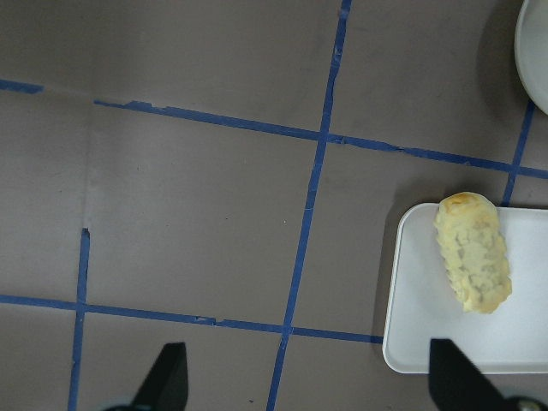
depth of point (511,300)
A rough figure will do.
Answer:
50 centimetres
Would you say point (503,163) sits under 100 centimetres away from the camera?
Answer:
yes
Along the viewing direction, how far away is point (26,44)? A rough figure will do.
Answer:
40 centimetres
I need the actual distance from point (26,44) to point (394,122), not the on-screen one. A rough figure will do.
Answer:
39 centimetres
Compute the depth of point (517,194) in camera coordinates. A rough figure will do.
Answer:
48 centimetres
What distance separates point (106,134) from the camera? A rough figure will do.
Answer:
42 centimetres
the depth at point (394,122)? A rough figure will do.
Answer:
45 centimetres
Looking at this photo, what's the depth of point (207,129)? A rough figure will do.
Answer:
43 centimetres
